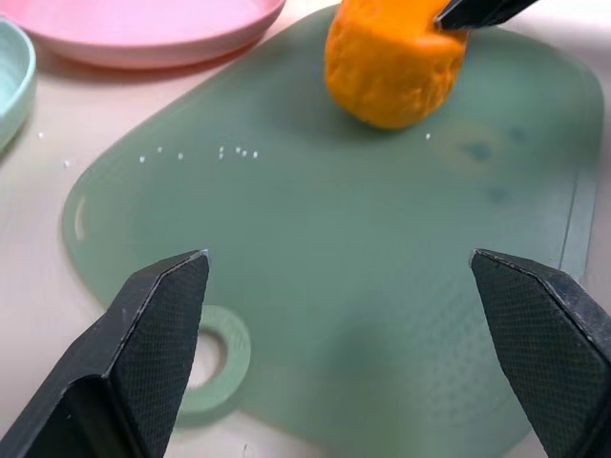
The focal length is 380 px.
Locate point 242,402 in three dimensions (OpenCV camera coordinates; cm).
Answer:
(-1.9, 5.1, 11.2)

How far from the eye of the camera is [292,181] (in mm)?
174

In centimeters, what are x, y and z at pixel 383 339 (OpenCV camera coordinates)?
(2.6, 3.6, 12.6)

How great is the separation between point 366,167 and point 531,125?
0.344 feet

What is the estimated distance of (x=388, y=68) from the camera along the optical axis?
172 mm

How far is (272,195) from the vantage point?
16.8cm

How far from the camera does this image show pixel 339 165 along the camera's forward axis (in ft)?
0.594

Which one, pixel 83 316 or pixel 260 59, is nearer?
pixel 83 316

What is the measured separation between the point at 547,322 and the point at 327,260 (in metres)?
0.085

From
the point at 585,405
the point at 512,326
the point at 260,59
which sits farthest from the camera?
the point at 260,59

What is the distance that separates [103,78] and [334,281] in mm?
194

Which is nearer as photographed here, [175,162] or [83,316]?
[83,316]

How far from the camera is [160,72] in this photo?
0.771ft

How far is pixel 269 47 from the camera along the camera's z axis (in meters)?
0.256

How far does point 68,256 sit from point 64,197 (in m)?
0.034

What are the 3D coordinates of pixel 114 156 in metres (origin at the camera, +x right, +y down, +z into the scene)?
(-0.092, -0.036, 0.179)

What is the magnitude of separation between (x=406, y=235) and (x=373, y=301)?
3.6 cm

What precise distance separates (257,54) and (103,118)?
107mm

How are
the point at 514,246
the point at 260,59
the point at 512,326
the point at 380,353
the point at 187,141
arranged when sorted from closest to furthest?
1. the point at 512,326
2. the point at 380,353
3. the point at 514,246
4. the point at 187,141
5. the point at 260,59

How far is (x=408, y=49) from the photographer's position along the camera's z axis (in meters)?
0.165

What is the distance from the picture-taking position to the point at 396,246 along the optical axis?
15.1cm

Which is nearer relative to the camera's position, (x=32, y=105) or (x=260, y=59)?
(x=32, y=105)

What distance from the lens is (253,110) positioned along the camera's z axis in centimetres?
20.8
